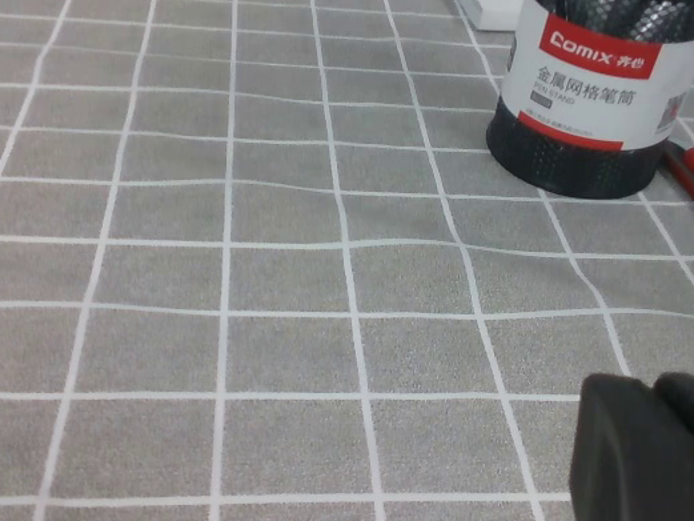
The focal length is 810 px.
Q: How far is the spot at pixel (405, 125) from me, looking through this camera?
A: It's 40.2 centimetres away.
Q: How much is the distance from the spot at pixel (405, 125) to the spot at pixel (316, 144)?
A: approx 4.8 centimetres
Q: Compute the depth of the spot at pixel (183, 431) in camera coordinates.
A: Approximately 25.4 centimetres.
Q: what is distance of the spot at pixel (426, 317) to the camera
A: It's 29.6 centimetres away.
